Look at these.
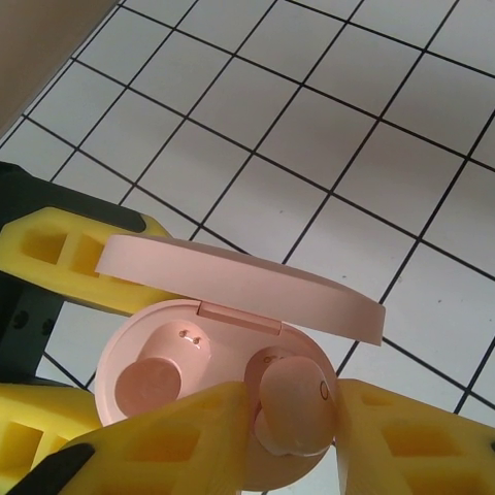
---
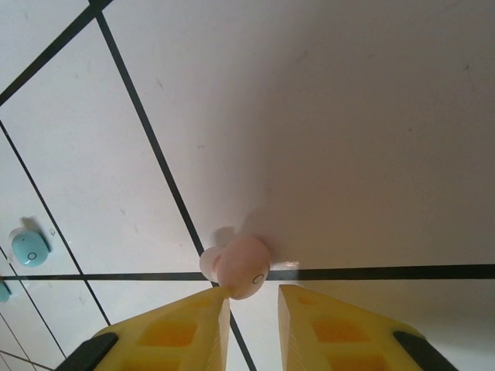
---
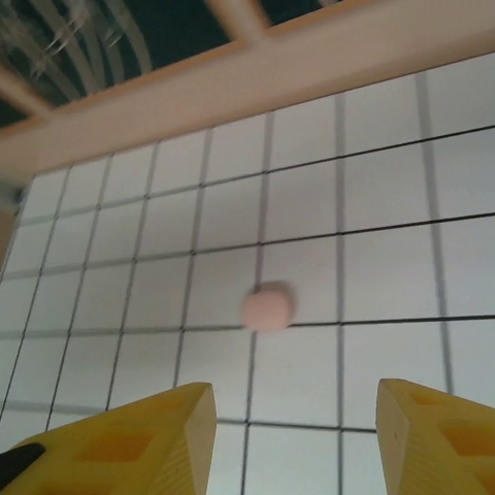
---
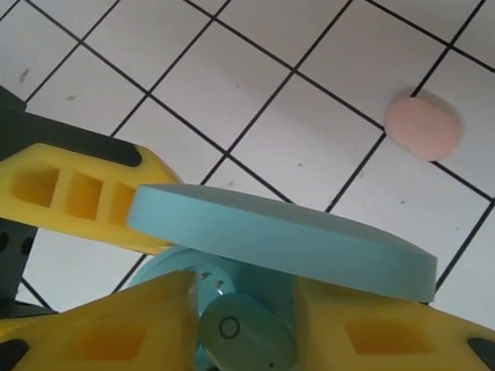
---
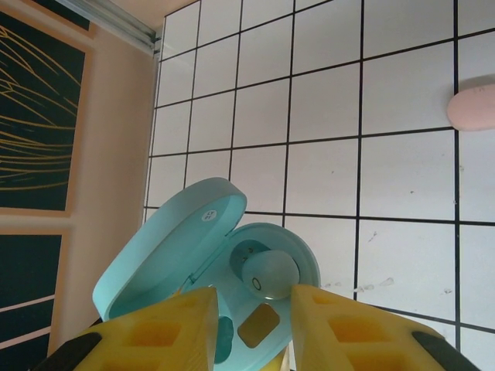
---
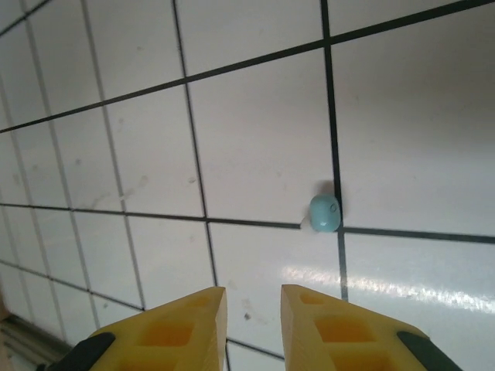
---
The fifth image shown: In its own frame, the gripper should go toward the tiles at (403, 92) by 179 millimeters right and 14 millimeters up.
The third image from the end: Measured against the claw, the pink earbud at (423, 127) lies right.
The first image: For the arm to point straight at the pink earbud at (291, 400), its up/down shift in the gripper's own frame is 3 millimeters up.
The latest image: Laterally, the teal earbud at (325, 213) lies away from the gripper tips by 39 millimeters right.
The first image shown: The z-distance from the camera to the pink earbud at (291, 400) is 89 millimeters.
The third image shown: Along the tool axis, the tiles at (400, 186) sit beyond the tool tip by 361 millimeters.
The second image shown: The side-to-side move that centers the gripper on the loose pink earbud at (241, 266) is 4 millimeters left.
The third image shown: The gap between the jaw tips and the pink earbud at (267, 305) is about 343 millimeters.
